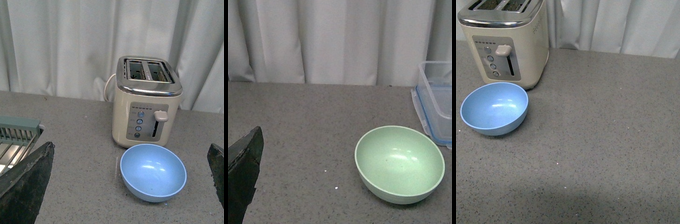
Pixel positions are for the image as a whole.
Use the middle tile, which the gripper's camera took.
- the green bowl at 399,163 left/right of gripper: right
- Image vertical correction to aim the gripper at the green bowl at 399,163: down
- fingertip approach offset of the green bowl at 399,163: 22.1 cm
